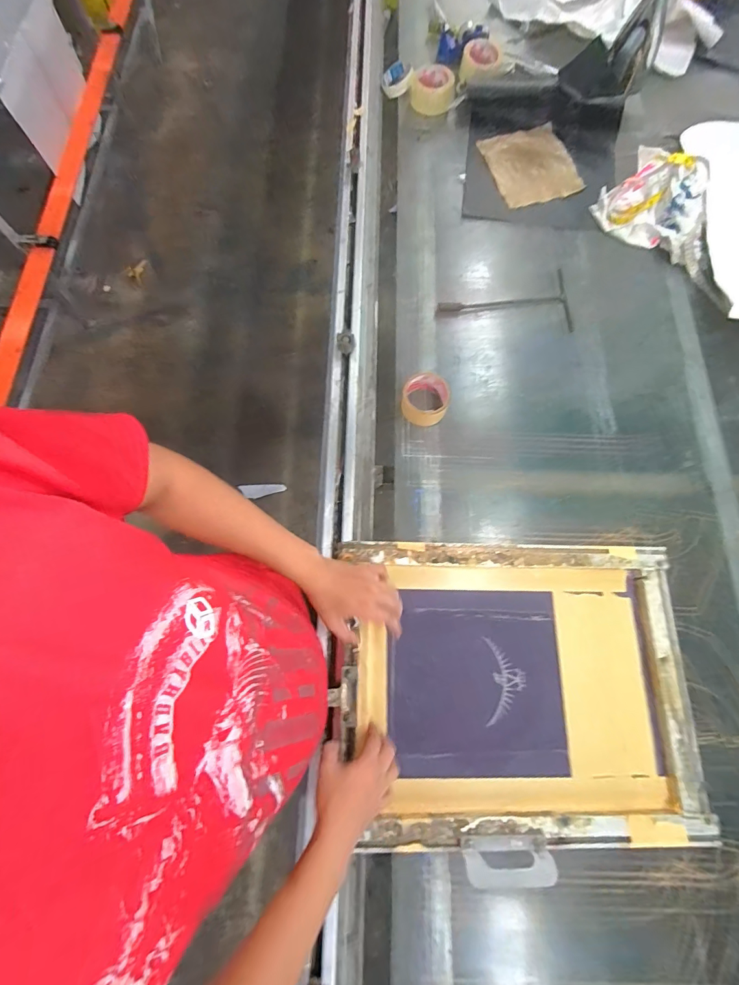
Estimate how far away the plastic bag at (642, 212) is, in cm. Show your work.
Edge pixels: (591, 206), (701, 260)
Real span ≈ 26.4 cm
Span in pixels = sqrt((701 - 591)^2 + (260 - 206)^2) = 123 px
Focal length ≈ 400 px
Distance = focal length * real span / span in pixels = 400 * 26.4 / 123 = 85.9 cm
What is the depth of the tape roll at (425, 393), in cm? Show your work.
Edge pixels: (425, 372), (425, 428)
Real span ≈ 10.7 cm
Span in pixels = 428 - 372 = 56 px
Distance = focal length * real span / span in pixels = 400 * 10.7 / 56 = 76.4 cm
